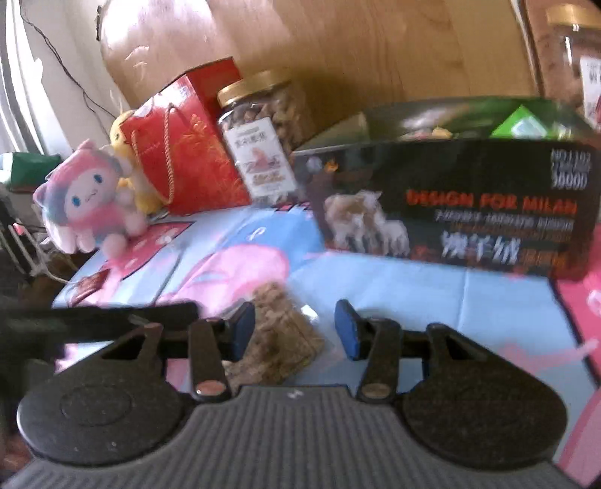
**Question:** Depth estimate for the spot at (133, 101), please. Tell me briefly.
**Answer:** 0.509 m.

**Question:** In this picture, how far from the camera is the spot at (136, 342)? Tell me briefly.
**Answer:** About 0.075 m from the camera.

**Question:** What distance is the spot at (517, 233) from the camera at? Tell me briefly.
**Answer:** Around 0.113 m.

**Question:** What's the depth of the spot at (502, 61) in this frame? Tell me briefly.
**Answer:** Depth: 0.207 m.

**Question:** dist the spot at (502, 61) to the spot at (234, 147)? Tell me briefly.
**Answer:** Roughly 0.343 m in a straight line.

**Question:** Where along the depth axis is the spot at (234, 147), counting from the camera? Tell me briefly.
**Answer:** Estimated at 0.297 m.

**Question:** What is the depth value of the spot at (105, 56)? Tell me briefly.
**Answer:** Roughly 0.445 m.

